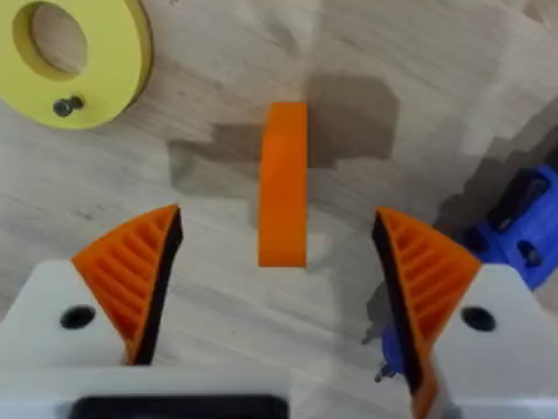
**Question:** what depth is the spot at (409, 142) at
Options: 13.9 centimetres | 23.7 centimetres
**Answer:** 23.7 centimetres

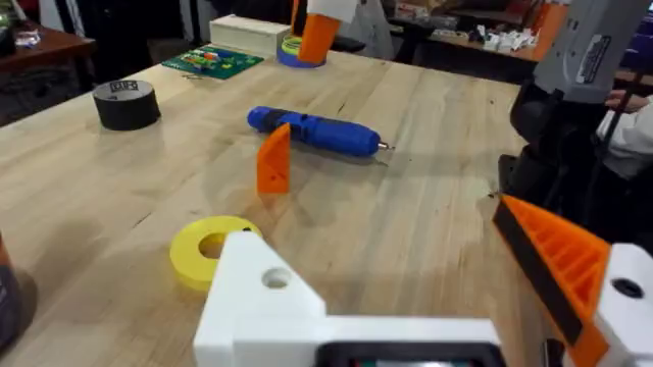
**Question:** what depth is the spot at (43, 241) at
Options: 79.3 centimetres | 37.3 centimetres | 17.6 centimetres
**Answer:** 37.3 centimetres

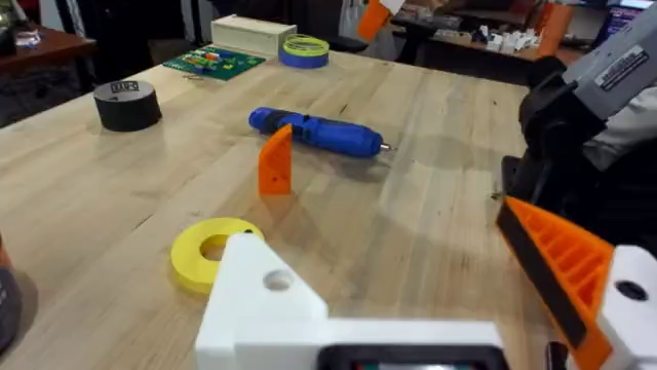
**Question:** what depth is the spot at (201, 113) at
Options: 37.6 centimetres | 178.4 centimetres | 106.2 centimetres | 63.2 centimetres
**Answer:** 63.2 centimetres

